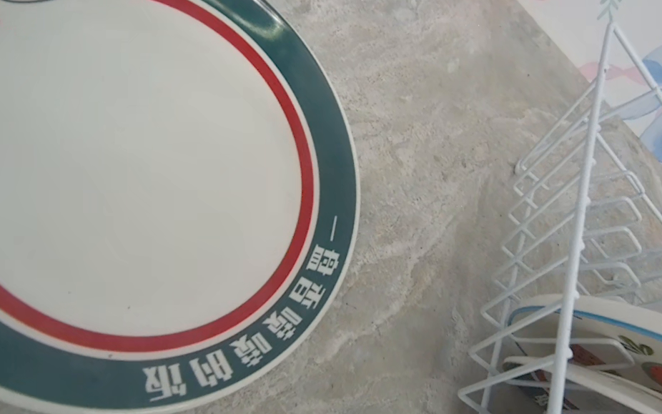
measured depth of the surface at x=484, y=220 (centimeters) = 34.9
nearest pick (the surface at x=212, y=162, the surface at x=179, y=338) = surface at x=179, y=338
the surface at x=46, y=362 z-depth (centimeters) = 18.0
